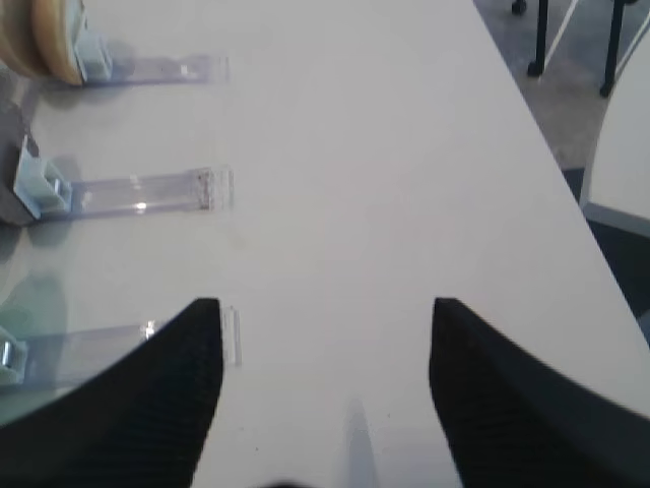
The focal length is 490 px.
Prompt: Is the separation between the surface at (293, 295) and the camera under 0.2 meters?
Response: No

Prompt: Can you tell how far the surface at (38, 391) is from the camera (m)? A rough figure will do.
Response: 0.30 meters

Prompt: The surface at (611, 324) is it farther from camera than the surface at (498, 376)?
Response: Yes

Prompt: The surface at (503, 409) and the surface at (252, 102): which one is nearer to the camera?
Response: The surface at (503, 409)

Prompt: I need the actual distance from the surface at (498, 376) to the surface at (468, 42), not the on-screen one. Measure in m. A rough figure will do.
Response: 0.48 meters

